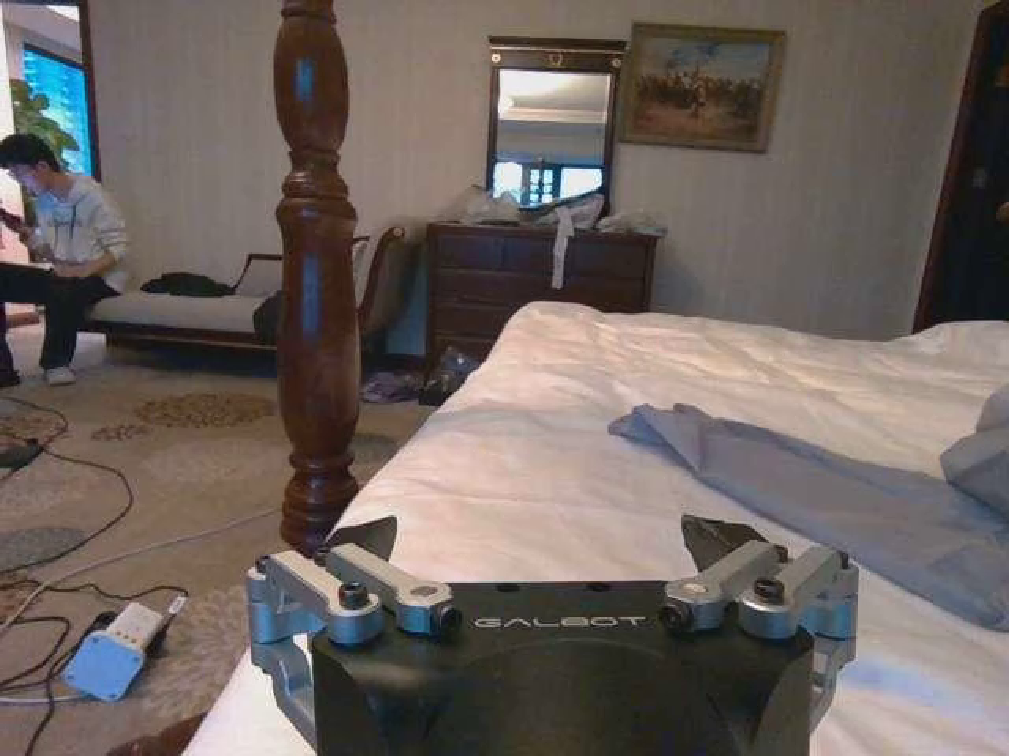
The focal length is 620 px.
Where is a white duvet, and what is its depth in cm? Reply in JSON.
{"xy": [513, 487], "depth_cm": 43.5}
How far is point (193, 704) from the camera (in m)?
1.053
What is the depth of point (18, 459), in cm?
201.8
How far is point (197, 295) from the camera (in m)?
3.634
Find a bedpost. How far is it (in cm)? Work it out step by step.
Position in the image: (317, 345)
Edges: (285, 276), (352, 275)
Span in pixels = √((352 - 285)² + (276 - 275)²) = 67 px
Actual span ≈ 7.5 cm
Depth = focal length × actual span / span in pixels = 620 × 7.5 / 67 = 69.4 cm
